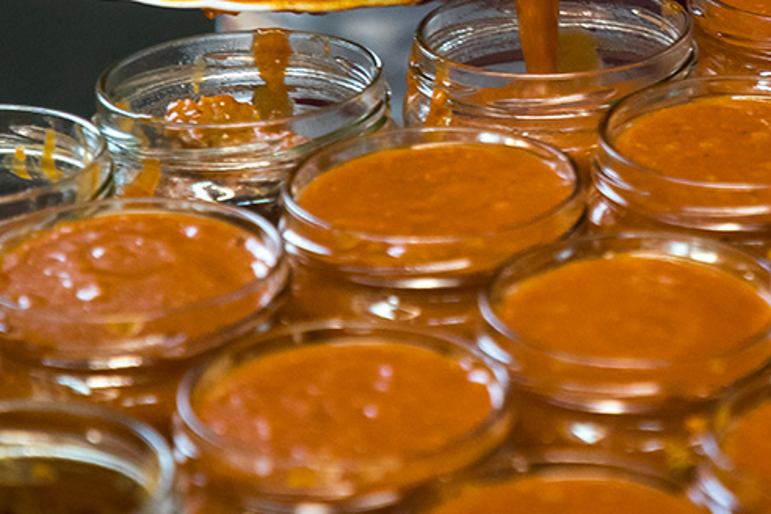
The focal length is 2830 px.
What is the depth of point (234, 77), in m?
0.889
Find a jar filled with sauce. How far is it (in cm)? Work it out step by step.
Location: (333, 431)
Edge pixels: (185, 469), (505, 386)
Size in the image = √((505 − 185)² + (469 − 386)²) = 331 px
Real size ≈ 8.0 cm
Depth = focal length × real size ÷ size in the image = 2830 × 8.0 ÷ 331 = 68.4 cm
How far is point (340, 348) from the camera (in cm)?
72.0
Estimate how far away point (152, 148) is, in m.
0.828
